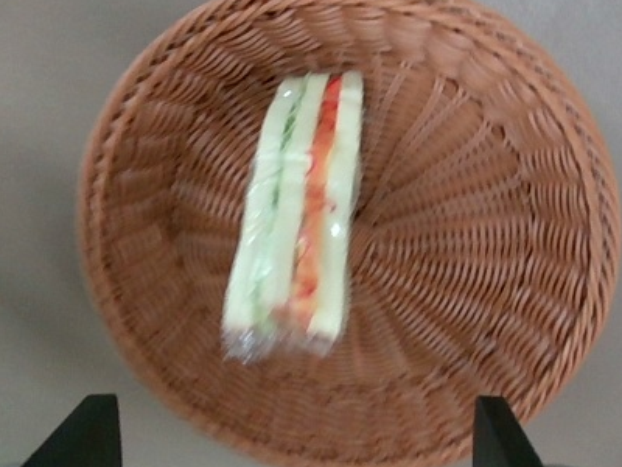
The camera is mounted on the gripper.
Prompt: Report the depth value at the sandwich located at (296, 214). No need to be exact.
Response: around 28 cm

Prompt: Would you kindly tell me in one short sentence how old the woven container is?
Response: I'm sorry, but I can't tell its age from the photo.

Prompt: Looking at this photo, is the surface at (86, 380) or the surface at (98, 111) farther from where the picture was taken?
Response: the surface at (86, 380)

Prompt: How far is the basket located at (498, 220) from me, looking through this camera? No need to be exact.
Response: around 35 cm

Prompt: Estimate how far from the lens the surface at (254, 81) is. No need to be exact.
Response: around 34 cm

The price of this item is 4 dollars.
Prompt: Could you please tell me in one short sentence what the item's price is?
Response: The price is 4 dollars.

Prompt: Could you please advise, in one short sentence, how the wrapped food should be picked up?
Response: Please grip it gently by its sides so that it doesn't get squashed.

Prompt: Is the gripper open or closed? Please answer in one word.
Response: Open

